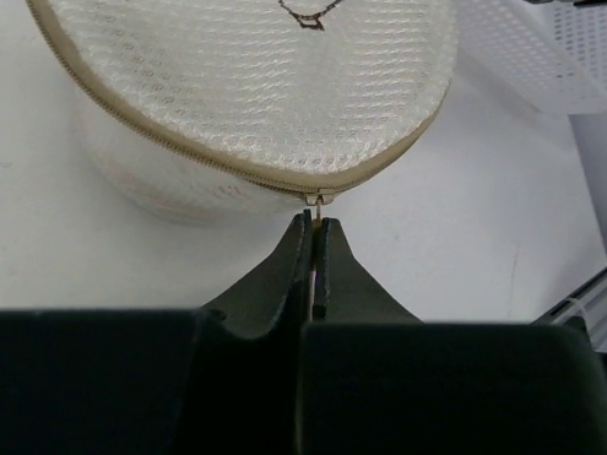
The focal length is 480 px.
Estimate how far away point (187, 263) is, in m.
0.295
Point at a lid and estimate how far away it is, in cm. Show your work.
Pixel: (258, 17)
Opposite edges: (42, 30), (454, 30)
Apparent size = 454 - 42 = 412 px
Physical size ≈ 14.2 cm
Distance from the camera = focal length * physical size / apparent size = 480 * 14.2 / 412 = 16.5 cm
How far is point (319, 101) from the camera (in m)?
0.156
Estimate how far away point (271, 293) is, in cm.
8.7
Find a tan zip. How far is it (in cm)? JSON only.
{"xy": [59, 39], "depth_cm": 13.3}
